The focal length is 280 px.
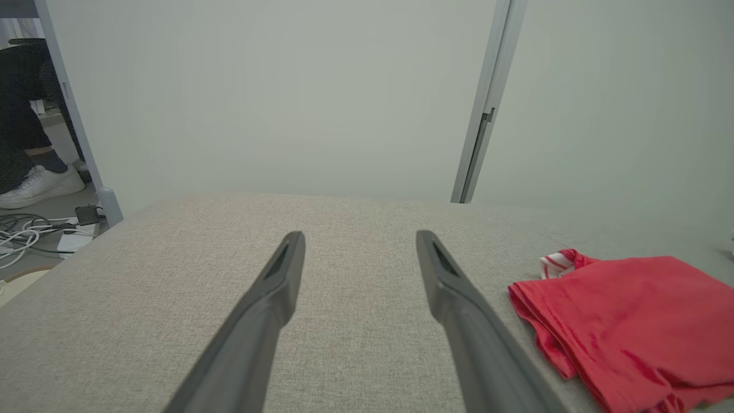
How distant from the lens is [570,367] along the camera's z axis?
213 millimetres

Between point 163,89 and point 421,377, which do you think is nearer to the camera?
point 421,377

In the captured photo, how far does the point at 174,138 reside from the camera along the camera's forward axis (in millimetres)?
634

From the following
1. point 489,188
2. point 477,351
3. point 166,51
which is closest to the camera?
point 477,351

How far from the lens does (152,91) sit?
1.903 ft

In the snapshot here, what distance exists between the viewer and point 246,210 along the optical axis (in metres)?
0.446

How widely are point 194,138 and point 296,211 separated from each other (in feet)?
1.223

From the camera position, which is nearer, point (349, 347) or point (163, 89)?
point (349, 347)

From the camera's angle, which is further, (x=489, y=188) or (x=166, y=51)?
(x=489, y=188)

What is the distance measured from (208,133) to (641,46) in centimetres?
94.1

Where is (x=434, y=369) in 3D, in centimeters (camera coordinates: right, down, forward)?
(5.4, 13.2, 22.0)

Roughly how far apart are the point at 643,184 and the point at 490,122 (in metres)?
0.496

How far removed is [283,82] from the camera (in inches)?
22.86

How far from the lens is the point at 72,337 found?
0.227 m

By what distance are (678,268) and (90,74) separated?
99.5 cm

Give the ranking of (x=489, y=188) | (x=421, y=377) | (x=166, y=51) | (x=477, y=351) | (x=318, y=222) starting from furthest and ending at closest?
(x=489, y=188), (x=166, y=51), (x=318, y=222), (x=421, y=377), (x=477, y=351)

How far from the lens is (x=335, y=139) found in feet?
2.128

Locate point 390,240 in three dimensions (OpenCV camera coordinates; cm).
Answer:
(3.2, 5.3, 37.5)

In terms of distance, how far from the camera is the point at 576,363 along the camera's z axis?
0.211 m

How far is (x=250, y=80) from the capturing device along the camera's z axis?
0.578 m

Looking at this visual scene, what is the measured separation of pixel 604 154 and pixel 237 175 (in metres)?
0.896

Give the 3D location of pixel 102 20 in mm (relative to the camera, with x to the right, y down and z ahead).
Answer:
(-497, -341, 509)

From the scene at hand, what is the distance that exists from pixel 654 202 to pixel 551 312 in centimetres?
84.3
